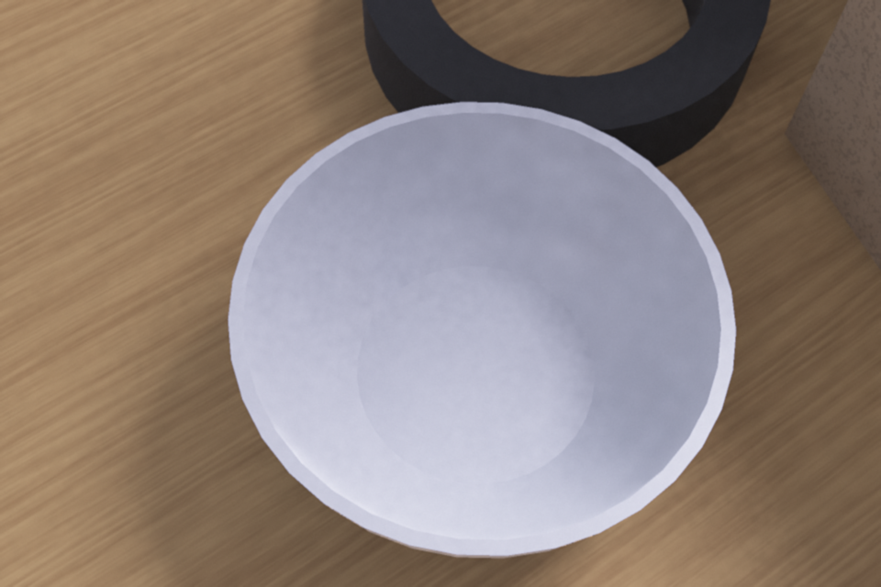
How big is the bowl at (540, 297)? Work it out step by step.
Actual span ~ 10.5 cm
Opposite edges: (264, 440), (698, 216)
Span in pixels = sqrt((698 - 264)**2 + (440 - 216)**2) = 488 px
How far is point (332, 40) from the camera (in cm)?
31.7
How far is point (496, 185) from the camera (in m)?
0.274
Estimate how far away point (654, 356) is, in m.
0.257
